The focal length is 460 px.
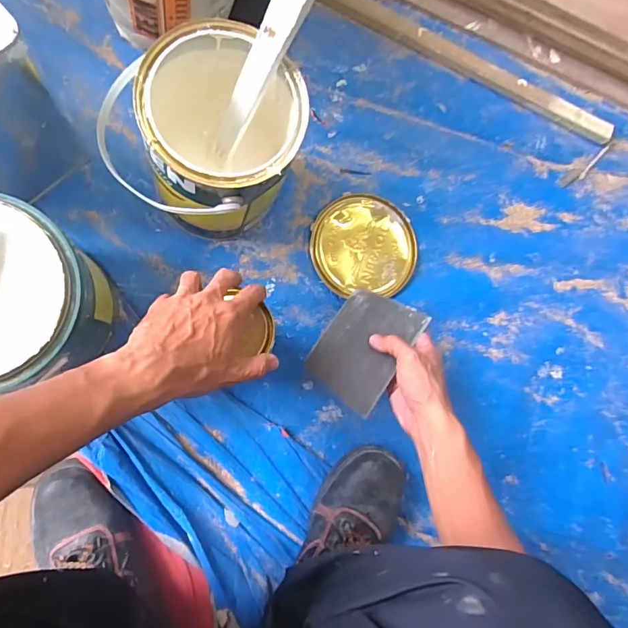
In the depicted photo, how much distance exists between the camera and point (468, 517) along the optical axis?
44.0cm

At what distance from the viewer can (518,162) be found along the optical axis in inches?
28.57

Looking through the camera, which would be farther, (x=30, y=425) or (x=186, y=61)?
(x=186, y=61)

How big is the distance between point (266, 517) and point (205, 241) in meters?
0.373

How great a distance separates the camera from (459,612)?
0.706 feet

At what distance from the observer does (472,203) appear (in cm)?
70.3

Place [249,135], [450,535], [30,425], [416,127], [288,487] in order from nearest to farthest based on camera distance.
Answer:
[30,425], [450,535], [249,135], [288,487], [416,127]

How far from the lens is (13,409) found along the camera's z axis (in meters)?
0.240

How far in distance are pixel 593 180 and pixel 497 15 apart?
0.956 feet

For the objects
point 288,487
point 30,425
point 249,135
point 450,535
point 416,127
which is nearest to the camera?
point 30,425

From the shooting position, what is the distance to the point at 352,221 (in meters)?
0.647

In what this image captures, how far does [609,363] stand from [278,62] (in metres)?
0.666

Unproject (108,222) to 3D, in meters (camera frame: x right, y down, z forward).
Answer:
(-0.271, -0.119, 0.574)

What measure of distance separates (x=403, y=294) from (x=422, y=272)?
0.046 m

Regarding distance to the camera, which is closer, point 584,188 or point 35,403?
point 35,403

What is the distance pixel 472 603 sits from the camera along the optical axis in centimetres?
21.6

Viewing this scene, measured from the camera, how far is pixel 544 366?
2.365 feet

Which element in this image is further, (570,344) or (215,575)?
(570,344)

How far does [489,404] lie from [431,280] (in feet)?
0.641

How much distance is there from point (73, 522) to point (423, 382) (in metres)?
0.415

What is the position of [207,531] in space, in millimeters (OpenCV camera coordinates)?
(-137, 274, 564)

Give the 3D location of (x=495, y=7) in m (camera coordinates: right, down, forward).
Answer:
(0.261, -0.450, 0.694)

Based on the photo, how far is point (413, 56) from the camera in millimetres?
695
